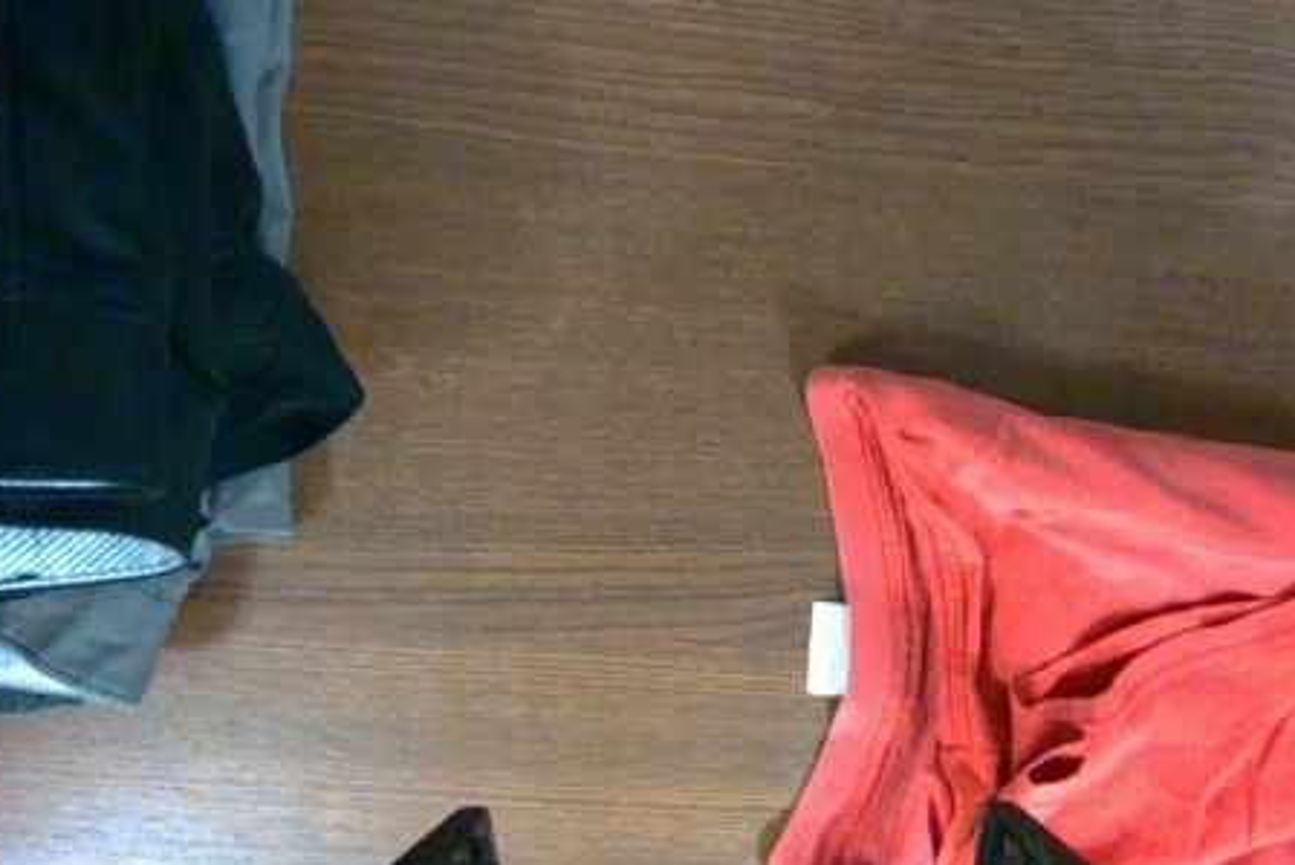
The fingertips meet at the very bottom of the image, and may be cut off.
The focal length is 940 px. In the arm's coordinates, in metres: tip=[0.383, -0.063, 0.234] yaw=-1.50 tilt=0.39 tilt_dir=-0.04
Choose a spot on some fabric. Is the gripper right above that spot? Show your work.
Fabric: at (1131, 611)
Going straight down, the gripper lands at: (711, 570)
Gap right in the image ≈ 0.149 m
Gap up in the image ≈ -0.013 m
Image right, in the arm's axes = (cos(yaw), sin(yaw)) = (cos(-1.50), sin(-1.50)) = (0.071, -0.997)
Image up, in the arm's axes = (-sin(yaw), cos(yaw)) = (0.997, 0.071)
Move = gap right × image right + gap up × image up = 0.149 × (0.071, -0.997) + (-0.013) × (0.997, 0.071) = (-0.002, -0.149) m
Target = tip + move = (0.383, -0.063) + (-0.002, -0.149) = (0.381, -0.212) m
Distance to move = √((-0.002)² + (-0.149)²) = 0.149 m
Lined up (within 0.02 m)? 0.149 ≥ 0.02, so no
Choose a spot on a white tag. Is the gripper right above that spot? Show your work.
White tag: at (831, 637)
Going straight down, the gripper lands at: (711, 570)
Gap right in the image ≈ 0.043 m
Gap up in the image ≈ -0.024 m
Image right, in the arm's axes = (cos(yaw), sin(yaw)) = (cos(-1.50), sin(-1.50)) = (0.071, -0.997)
Image up, in the arm's axes = (-sin(yaw), cos(yaw)) = (0.997, 0.071)
Move = gap right × image right + gap up × image up = 0.043 × (0.071, -0.997) + (-0.024) × (0.997, 0.071) = (-0.021, -0.045) m
Target = tip + move = (0.383, -0.063) + (-0.021, -0.045) = (0.362, -0.108) m
Distance to move = √((-0.021)² + (-0.045)²) = 0.050 m
Lined up (within 0.02 m)? 0.050 ≥ 0.02, so no
